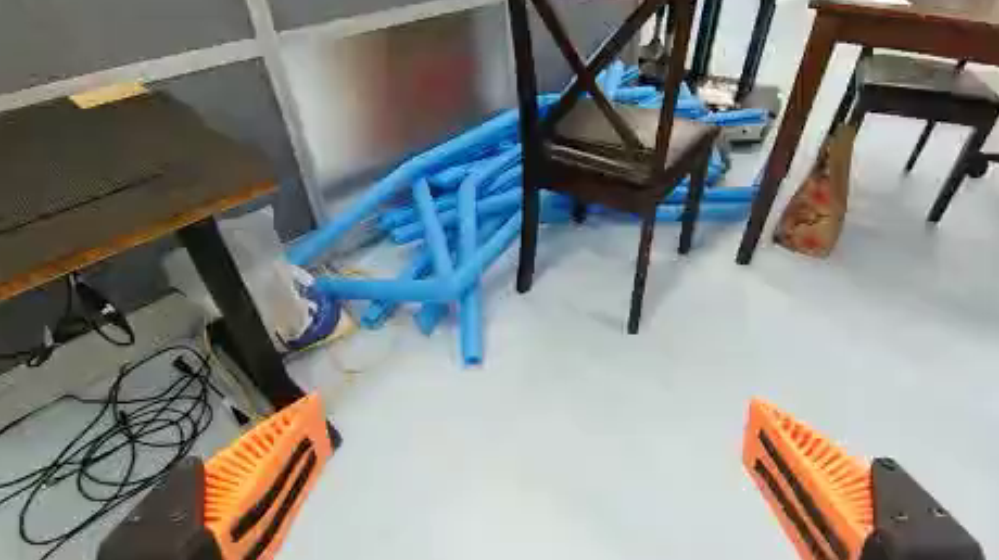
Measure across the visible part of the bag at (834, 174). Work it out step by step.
True span ≈ 48.2 cm
Endpoints: (799, 251), (857, 124)
Span in pixels = sqrt((857 - 799)^2 + (251 - 124)^2) = 140 px
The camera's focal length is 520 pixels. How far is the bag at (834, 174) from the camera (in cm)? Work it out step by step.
Distance from the camera = focal length * true span / span in pixels = 520 * 48.2 / 140 = 179.0 cm
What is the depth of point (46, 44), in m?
0.86
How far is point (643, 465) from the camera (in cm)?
113.4
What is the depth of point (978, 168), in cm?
217.3
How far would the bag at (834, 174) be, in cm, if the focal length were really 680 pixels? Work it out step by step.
Distance from the camera = focal length * true span / span in pixels = 680 * 48.2 / 140 = 234.1 cm
